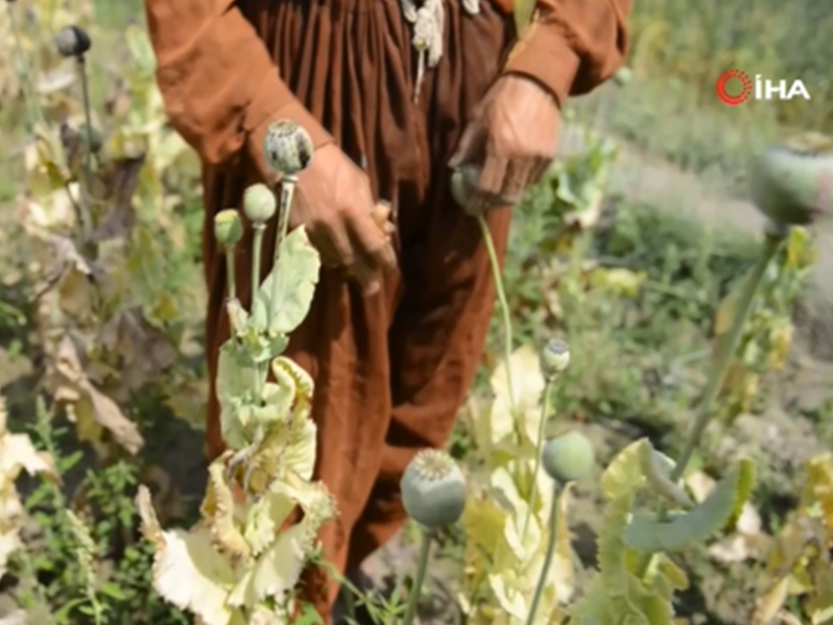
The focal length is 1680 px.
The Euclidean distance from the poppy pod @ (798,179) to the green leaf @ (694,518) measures 22 centimeters.
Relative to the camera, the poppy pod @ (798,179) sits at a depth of 85 centimeters.
